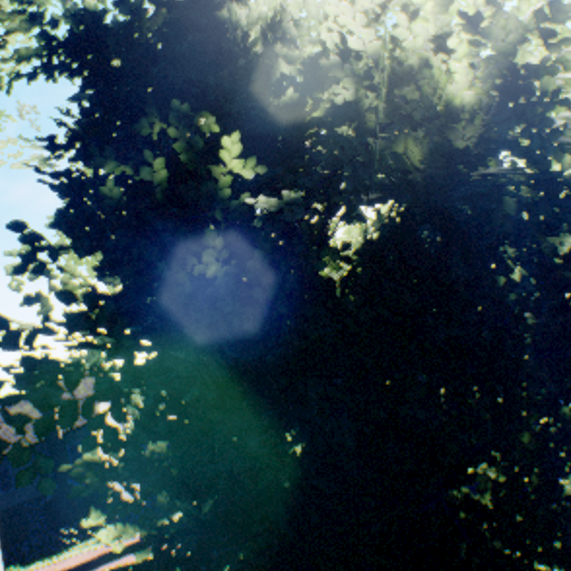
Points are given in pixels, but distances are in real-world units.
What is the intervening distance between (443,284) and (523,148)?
668mm

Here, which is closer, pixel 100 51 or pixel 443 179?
pixel 443 179

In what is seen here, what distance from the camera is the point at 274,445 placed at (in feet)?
8.52

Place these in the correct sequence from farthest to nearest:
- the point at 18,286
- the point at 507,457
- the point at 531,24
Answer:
the point at 18,286, the point at 507,457, the point at 531,24

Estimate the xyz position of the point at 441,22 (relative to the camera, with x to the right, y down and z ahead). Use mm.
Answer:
(931, -1570, 3492)

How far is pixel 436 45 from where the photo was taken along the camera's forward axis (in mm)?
3230

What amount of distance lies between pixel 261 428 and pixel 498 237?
1.25 m

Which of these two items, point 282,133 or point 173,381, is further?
point 282,133

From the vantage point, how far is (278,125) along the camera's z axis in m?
3.46

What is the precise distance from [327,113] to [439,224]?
1279 mm

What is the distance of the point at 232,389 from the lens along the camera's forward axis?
2.97m

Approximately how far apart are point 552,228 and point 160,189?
1.63 m

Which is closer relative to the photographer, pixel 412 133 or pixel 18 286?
pixel 412 133

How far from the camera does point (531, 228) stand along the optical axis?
2760mm

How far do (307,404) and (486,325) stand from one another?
0.80m

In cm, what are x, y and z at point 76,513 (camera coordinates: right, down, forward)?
(-1420, 1482, 4524)

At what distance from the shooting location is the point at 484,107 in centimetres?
239

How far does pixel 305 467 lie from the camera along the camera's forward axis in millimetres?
2662

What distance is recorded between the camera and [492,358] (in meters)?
2.34

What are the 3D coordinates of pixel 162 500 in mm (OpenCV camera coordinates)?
(-741, 1222, 3983)

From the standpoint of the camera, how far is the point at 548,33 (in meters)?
1.94

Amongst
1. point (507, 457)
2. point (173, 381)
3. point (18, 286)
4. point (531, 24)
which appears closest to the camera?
point (531, 24)

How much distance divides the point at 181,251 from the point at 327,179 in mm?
962
